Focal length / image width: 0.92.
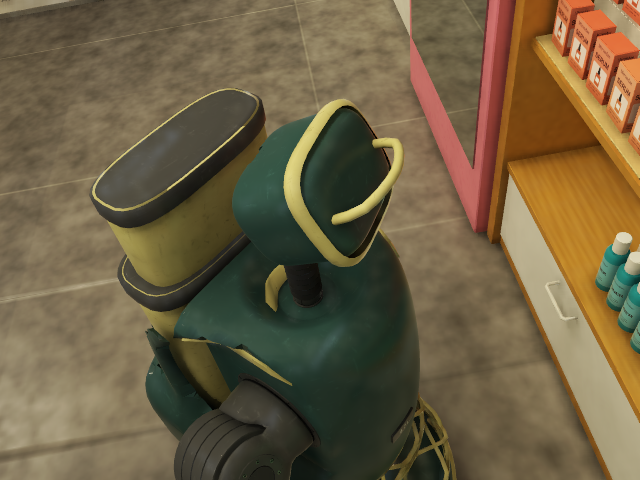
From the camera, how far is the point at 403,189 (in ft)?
7.411

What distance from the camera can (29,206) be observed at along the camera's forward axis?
246.8cm

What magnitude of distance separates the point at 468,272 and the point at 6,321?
1597 millimetres

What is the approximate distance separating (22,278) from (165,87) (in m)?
1.209

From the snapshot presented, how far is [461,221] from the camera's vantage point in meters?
2.116

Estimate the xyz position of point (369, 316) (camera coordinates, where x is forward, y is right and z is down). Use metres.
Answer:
(0.767, 0.064, 0.099)

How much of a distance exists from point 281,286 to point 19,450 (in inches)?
52.35

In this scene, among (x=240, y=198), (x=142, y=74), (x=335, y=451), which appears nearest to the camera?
(x=240, y=198)

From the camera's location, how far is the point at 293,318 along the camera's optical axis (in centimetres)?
81.7

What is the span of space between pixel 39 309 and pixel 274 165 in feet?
5.853

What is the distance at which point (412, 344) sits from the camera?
86.6 cm

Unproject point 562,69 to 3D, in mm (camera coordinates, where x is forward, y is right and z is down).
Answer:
(1356, 553, -389)

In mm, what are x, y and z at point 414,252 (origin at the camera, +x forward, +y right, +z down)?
(2049, 326, 43)

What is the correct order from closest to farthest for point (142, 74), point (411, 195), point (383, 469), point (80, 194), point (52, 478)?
point (383, 469)
point (52, 478)
point (411, 195)
point (80, 194)
point (142, 74)

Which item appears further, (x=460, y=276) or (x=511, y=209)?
(x=460, y=276)

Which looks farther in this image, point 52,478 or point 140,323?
point 140,323

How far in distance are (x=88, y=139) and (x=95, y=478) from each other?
1615 mm

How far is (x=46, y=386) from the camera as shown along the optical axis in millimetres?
1877

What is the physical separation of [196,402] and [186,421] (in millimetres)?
45

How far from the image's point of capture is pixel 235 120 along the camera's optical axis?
2.595 feet

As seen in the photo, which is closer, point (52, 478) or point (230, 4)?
point (52, 478)

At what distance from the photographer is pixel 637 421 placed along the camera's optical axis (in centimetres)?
124.7

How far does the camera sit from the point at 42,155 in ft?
8.833
